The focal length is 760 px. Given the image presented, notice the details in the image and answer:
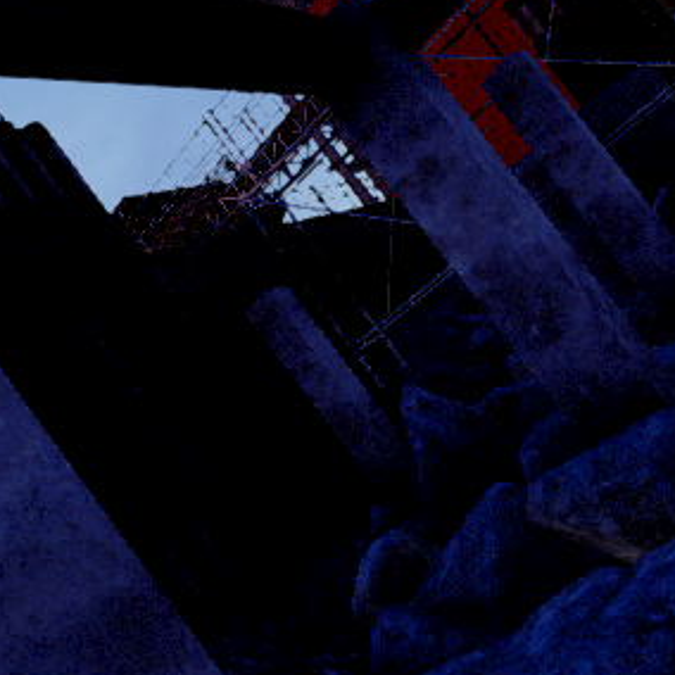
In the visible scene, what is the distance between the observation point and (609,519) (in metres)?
4.25

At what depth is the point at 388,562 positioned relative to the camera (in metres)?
6.02

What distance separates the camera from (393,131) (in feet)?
18.7

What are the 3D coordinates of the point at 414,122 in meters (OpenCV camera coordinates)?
(0.54, -1.50, 5.62)

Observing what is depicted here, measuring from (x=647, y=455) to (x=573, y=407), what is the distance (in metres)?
1.27

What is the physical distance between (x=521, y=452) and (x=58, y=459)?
20.5 ft

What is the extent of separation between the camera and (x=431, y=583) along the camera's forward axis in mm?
5505

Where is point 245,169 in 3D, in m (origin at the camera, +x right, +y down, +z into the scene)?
(-1.97, -3.46, 16.44)

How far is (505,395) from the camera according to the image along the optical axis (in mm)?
8665

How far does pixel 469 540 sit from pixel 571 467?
122 centimetres

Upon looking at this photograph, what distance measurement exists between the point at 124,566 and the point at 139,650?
18 centimetres

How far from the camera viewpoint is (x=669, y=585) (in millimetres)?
2843

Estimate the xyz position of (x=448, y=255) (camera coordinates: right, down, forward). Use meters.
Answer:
(0.80, -0.57, 5.73)

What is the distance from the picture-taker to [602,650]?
2.76 metres

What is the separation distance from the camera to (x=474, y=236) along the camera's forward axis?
18.4 ft

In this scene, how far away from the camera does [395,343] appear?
2150 centimetres

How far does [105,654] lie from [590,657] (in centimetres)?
202
